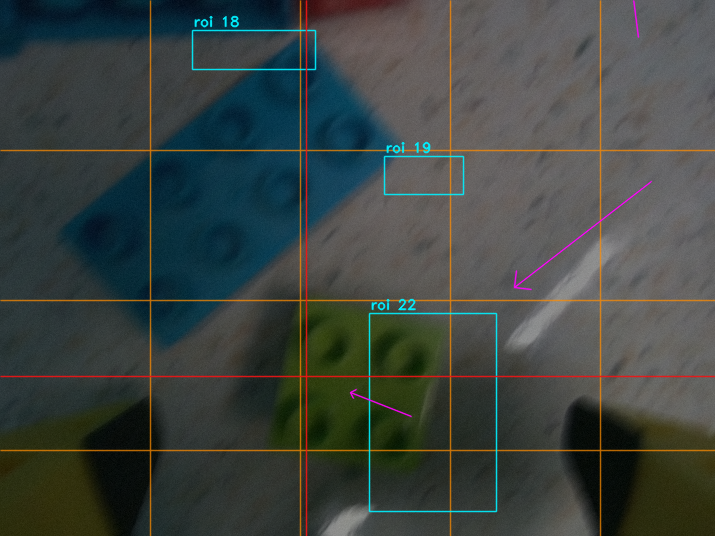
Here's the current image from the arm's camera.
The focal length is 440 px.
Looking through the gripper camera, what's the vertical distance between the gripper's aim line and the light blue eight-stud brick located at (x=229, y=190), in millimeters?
47 mm up
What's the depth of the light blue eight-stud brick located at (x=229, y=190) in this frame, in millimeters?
87 mm
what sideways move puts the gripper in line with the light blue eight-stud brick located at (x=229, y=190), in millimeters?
27 mm to the left
